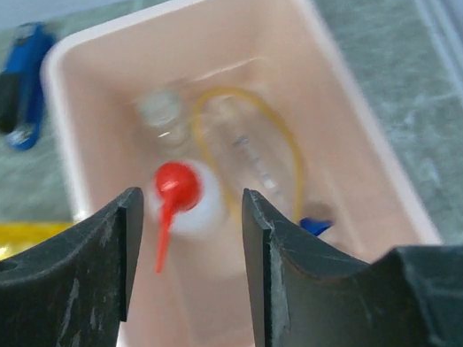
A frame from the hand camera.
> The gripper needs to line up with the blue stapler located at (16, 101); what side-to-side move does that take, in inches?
My estimate is 7.7 inches to the left.
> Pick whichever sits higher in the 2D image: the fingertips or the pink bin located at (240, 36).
The pink bin located at (240, 36) is higher in the 2D image.
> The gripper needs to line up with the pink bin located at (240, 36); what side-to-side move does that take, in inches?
My estimate is 1.4 inches to the right.
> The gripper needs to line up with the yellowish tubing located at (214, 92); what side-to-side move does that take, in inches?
My estimate is 0.5 inches to the right.
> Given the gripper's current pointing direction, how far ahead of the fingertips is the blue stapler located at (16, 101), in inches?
8.5 inches more.
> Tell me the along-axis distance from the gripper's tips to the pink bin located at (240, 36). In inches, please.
I'd say 9.3 inches.
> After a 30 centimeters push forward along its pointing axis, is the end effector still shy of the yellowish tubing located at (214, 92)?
No.
